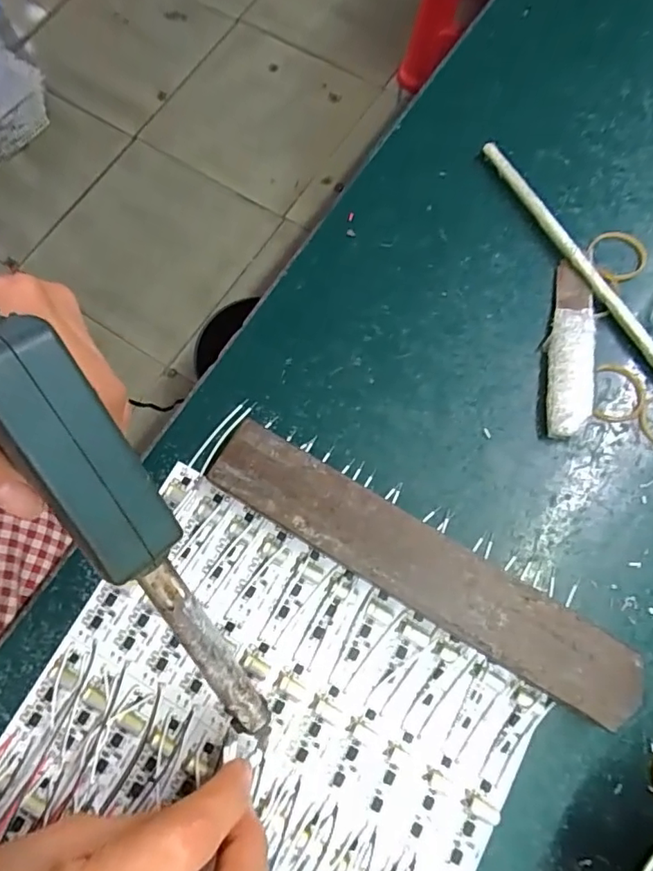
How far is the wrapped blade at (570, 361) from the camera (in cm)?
27.4
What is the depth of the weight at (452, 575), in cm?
24.5
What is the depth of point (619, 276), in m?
0.285
